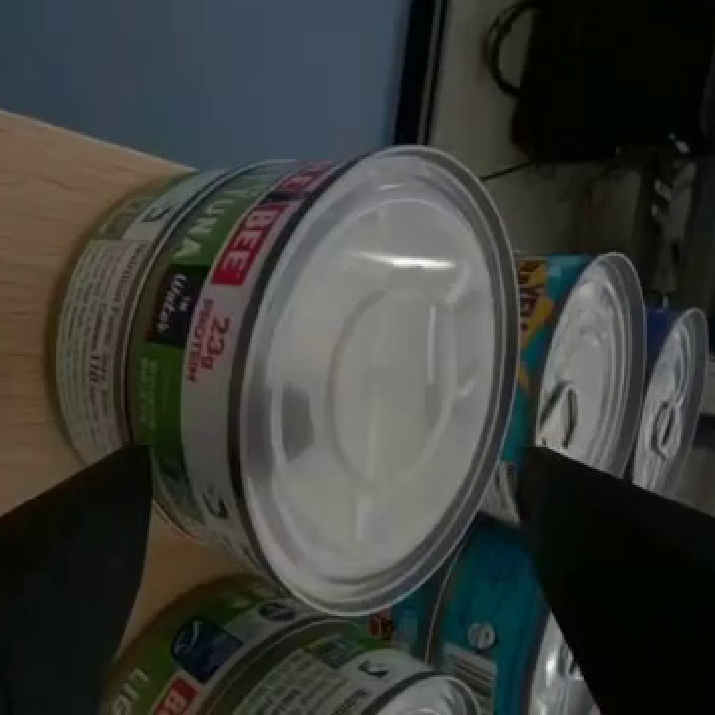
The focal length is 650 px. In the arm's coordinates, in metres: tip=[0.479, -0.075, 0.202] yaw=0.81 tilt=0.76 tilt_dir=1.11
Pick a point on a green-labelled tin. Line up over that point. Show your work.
Green-labelled tin: pixel (286, 378)
Spot straight below the gripper: (321, 466)
Error right in the picture ≈ -0.008 m
Error up in the picture ≈ 0.016 m
Picture right, in the arm's axes = (cos(yaw), sin(yaw)) = (cos(0.81), sin(0.81)) = (0.689, 0.724)
Picture up, in the arm's axes = (-sin(yaw), cos(yaw)) = (-0.724, 0.689)
Move = error right · picture right + error up · picture up = -0.008 · (0.689, 0.724) + 0.016 · (-0.724, 0.689) = (-0.017, 0.005) m
Goal = tip + move = (0.479, -0.075) + (-0.017, 0.005) = (0.462, -0.070) m
Distance to move = √((-0.017)² + 0.005²) = 0.018 m
Lined up to begin with (within 0.02 m)? 0.018 < 0.02, so yes
